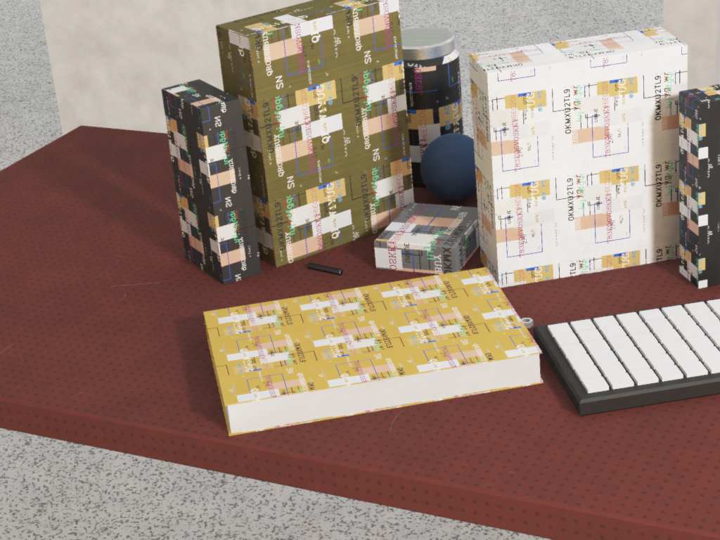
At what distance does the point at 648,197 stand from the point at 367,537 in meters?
1.004

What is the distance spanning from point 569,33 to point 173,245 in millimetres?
3027

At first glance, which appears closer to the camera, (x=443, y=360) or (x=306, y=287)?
(x=443, y=360)

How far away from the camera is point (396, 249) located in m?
1.428

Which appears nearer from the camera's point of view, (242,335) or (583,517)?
(583,517)

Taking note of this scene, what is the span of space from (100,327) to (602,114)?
18.40 inches

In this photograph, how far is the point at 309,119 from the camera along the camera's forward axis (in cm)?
143.7

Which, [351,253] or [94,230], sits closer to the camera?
[351,253]

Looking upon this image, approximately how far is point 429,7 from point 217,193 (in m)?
3.454

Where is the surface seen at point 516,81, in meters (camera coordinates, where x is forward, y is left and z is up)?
(1.313, -0.129, 0.155)

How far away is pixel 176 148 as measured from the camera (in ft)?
4.739

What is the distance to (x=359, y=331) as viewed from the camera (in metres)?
1.274

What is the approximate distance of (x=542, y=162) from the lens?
53.02 inches

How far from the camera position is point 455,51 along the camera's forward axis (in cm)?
158.8

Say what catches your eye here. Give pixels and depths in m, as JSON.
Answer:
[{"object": "box", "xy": [429, 239], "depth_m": 1.426}]

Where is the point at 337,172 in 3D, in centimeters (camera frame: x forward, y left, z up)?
(147.3, 2.1, 9.0)

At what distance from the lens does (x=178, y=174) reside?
145.9 cm

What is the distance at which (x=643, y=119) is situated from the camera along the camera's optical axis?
1.349 m
